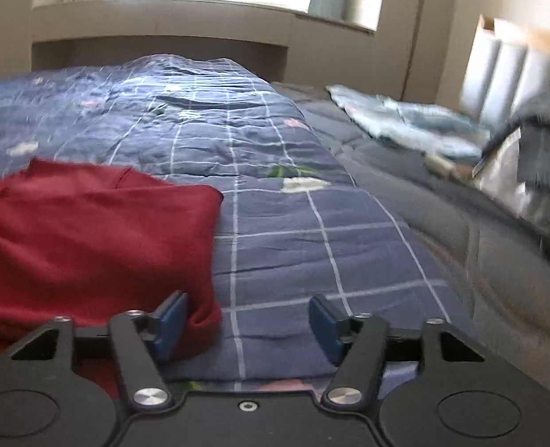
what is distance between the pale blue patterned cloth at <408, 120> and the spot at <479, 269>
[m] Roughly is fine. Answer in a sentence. Measured in 3D, the distance from the pale blue patterned cloth at <408, 120> to the spot at <479, 269> is 0.68 meters.
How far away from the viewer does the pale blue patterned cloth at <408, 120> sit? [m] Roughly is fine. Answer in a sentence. In this image, the depth of the pale blue patterned cloth at <408, 120> is roughly 0.89 meters.
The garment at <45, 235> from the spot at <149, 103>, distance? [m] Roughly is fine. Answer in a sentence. The spot at <149, 103> lies at a distance from the garment at <45, 235> of about 0.41 meters.
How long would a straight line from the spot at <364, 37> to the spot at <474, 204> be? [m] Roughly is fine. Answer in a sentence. Going straight from the spot at <364, 37> to the spot at <474, 204> covers 1.49 meters.
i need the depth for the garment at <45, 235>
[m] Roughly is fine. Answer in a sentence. The estimated depth of the garment at <45, 235> from the camera is 0.18 meters.
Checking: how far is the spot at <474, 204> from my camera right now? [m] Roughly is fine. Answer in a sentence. The camera sees the spot at <474, 204> at a depth of 0.48 meters.
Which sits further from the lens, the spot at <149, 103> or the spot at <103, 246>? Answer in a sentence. Of the spot at <103, 246> and the spot at <149, 103>, the one with the larger depth is the spot at <149, 103>.
